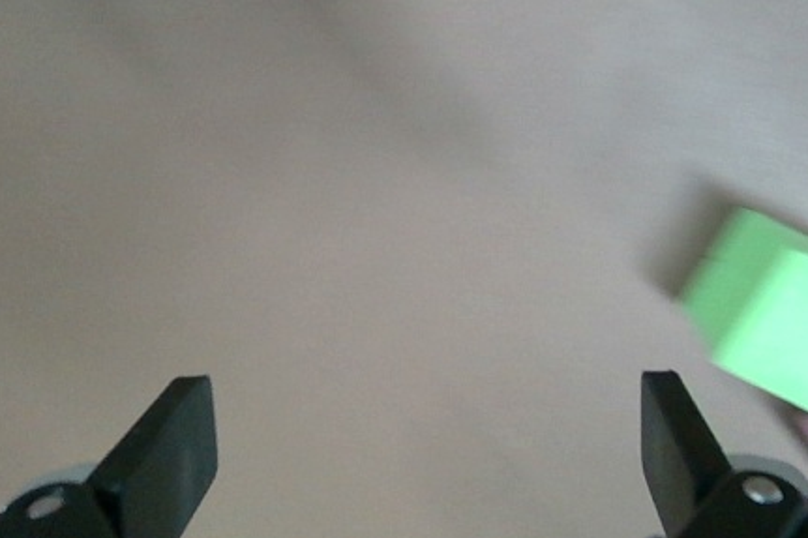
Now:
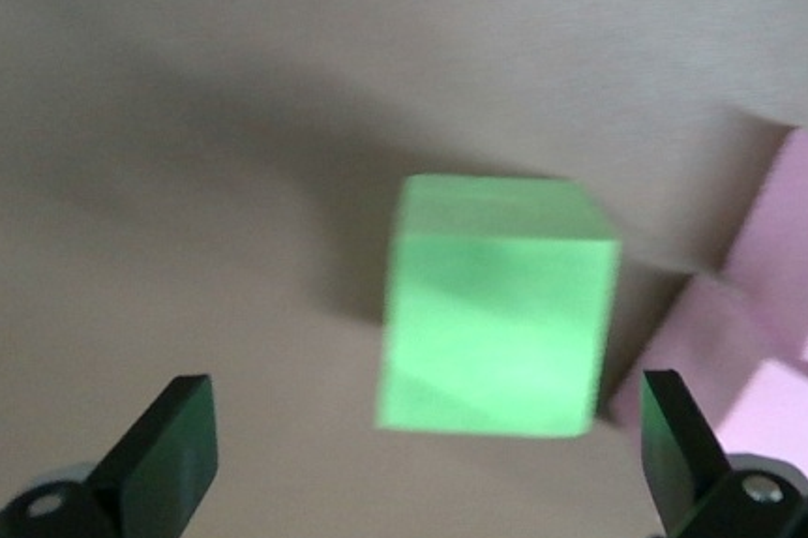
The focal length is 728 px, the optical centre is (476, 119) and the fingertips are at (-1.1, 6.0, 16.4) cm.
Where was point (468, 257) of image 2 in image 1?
out of view
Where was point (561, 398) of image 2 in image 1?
out of view
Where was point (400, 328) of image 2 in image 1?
[761, 304]
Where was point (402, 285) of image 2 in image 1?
[777, 277]
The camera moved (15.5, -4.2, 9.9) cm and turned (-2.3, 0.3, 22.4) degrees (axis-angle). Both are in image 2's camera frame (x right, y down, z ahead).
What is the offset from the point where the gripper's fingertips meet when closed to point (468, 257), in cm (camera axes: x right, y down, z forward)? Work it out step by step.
Match in image 1: out of view, so can't triangulate
Estimated depth ≈ 19.7 cm
Right of the camera = (x - centre x) · depth / focal length = (468 - 476) · 19.7 / 728 = -0.2 cm
Down from the camera = (y - centre y) · depth / focal length = (257 - 119) · 19.7 / 728 = 3.7 cm
Offset = (right, down, depth) - fingertips = (-0.2, 3.7, 19.7) - (-1.1, 6.0, 16.4) = (0.9, -2.3, 3.3) cm
Between the fingers? no
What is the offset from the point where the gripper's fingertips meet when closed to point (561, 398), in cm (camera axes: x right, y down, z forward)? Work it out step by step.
Match in image 1: out of view, so can't triangulate
Estimated depth ≈ 20.8 cm
Right of the camera = (x - centre x) · depth / focal length = (561 - 476) · 20.8 / 728 = 2.4 cm
Down from the camera = (y - centre y) · depth / focal length = (398 - 119) · 20.8 / 728 = 8.0 cm
Offset = (right, down, depth) - fingertips = (2.4, 8.0, 20.8) - (-1.1, 6.0, 16.4) = (3.5, 2.0, 4.4) cm
Between the fingers? no
